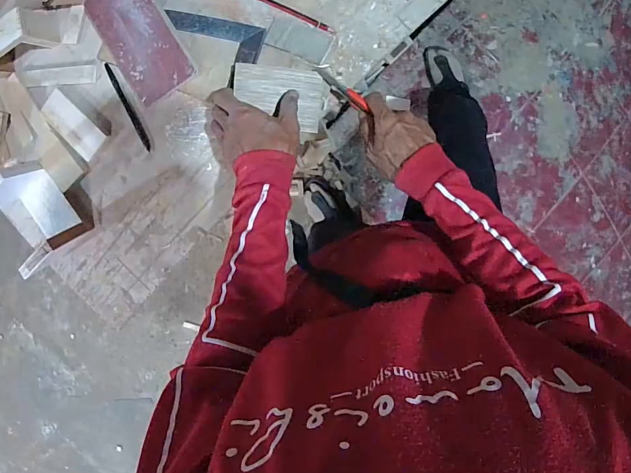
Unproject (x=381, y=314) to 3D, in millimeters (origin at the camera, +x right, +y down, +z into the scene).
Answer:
(54, 62, 325)

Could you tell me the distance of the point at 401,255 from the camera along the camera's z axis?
43.3cm

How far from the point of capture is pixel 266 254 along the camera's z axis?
0.407m

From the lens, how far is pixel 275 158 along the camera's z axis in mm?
428

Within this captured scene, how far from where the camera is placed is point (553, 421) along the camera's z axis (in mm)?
182

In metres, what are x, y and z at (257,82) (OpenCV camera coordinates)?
(-0.070, -0.193, 0.486)

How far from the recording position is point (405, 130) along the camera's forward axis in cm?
44.1

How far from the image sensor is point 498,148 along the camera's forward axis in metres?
1.123

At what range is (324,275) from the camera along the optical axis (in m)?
0.479

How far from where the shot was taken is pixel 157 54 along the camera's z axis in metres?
0.472

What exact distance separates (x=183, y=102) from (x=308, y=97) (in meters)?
0.177

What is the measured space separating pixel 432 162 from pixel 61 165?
525 mm

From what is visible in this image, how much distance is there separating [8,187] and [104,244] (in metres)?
0.217

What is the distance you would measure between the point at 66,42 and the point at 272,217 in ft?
1.464

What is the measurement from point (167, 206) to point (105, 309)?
221mm

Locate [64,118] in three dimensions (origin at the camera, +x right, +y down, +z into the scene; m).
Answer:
(-0.374, -0.181, 0.518)

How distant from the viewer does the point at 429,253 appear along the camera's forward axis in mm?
442
